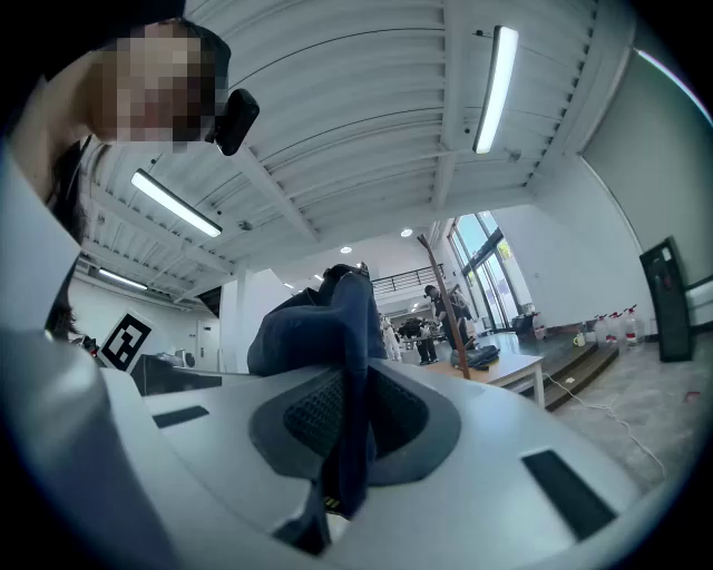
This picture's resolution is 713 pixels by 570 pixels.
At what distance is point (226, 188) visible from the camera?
4.935ft

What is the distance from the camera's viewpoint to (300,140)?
1266mm

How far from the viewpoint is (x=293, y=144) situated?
1.287 meters

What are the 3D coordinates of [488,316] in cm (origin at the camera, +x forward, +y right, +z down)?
(503.2, 465.6, 129.7)

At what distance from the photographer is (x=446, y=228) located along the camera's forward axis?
6582mm

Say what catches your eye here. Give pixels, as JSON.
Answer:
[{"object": "cloth", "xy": [324, 328]}]

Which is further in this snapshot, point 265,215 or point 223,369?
point 223,369

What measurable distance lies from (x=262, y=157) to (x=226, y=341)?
3215 mm

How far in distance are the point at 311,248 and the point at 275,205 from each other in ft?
3.243

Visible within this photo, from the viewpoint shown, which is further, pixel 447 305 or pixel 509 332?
pixel 509 332

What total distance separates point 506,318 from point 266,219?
6.428 m

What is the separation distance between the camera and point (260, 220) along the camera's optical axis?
6.960 feet

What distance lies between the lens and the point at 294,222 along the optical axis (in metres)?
2.107

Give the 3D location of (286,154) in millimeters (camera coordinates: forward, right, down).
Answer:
(1363, -707, -1259)

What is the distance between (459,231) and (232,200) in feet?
22.484

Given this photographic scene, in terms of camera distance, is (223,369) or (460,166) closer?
(460,166)

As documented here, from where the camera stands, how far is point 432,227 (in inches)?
262.71

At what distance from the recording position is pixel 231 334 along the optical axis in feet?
9.034
